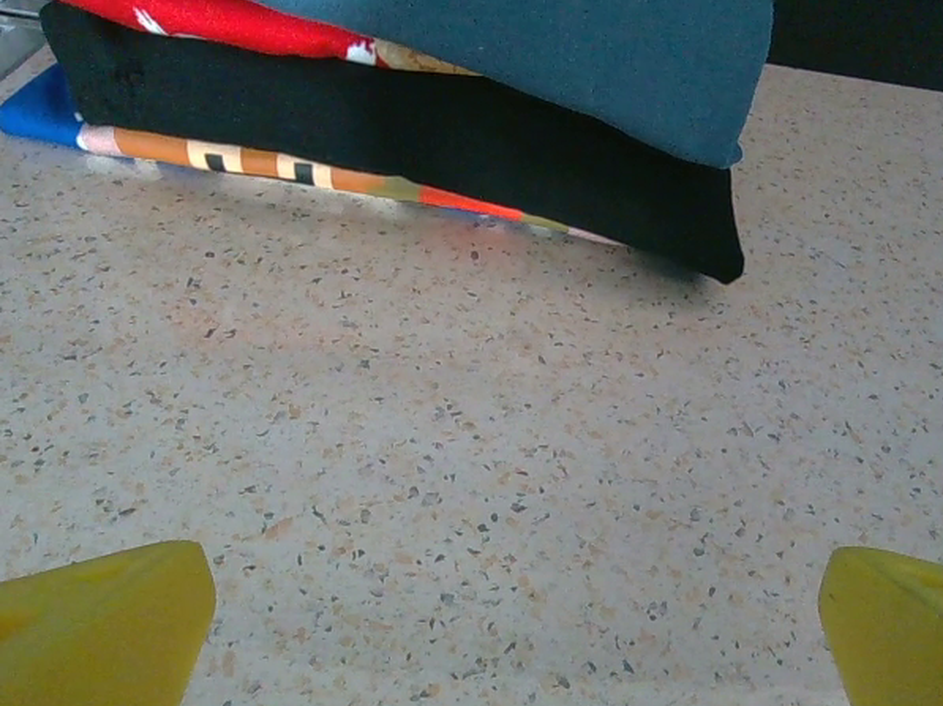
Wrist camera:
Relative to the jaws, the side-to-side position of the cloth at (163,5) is 111 mm to the left.
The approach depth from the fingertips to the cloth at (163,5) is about 150 mm.
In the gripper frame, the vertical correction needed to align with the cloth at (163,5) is 83 mm up.
